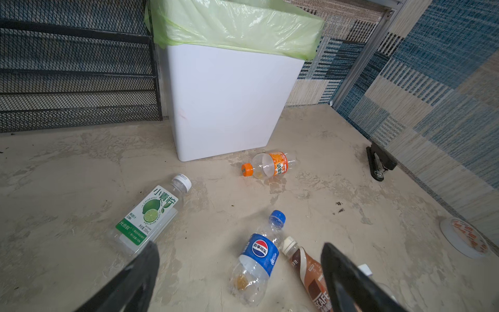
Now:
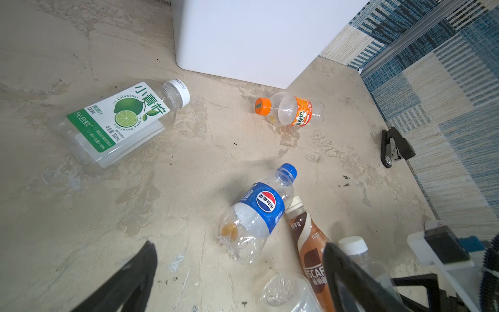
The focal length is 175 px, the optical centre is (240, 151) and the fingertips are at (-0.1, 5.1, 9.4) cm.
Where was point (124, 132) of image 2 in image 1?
[150, 226]
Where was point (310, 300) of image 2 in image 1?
out of view
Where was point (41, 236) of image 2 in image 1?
out of view
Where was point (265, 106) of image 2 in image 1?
[248, 169]
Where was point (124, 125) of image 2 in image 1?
[150, 220]
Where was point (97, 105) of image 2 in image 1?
[132, 212]
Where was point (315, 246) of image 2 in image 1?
[313, 278]
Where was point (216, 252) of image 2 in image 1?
[232, 303]
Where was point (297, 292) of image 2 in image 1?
out of view
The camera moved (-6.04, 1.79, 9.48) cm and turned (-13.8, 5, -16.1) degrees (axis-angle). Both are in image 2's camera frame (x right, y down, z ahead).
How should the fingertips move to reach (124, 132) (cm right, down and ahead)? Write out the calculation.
Same point in image 1: (150, 226)
Lens distortion: small, but non-square pixels can throw off triangulation
Depth ≈ 20.1 cm
Right of the camera ≈ -13.3 cm
Down from the camera ≈ -2.0 cm
From the fingertips = (right, down, depth) - fingertips = (-13.3, -2.0, 20.1) - (-0.1, 5.1, 9.4) = (-13.2, -7.1, 10.7) cm
Between the fingers? no
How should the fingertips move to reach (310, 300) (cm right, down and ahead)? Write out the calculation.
Same point in image 1: out of view, so can't triangulate
Depth ≈ 19.9 cm
Right of the camera ≈ 8.1 cm
Down from the camera ≈ 16.0 cm
From the fingertips = (right, down, depth) - fingertips = (8.1, 16.0, 19.9) - (-0.1, 5.1, 9.4) = (8.2, 10.9, 10.5) cm
Between the fingers? no
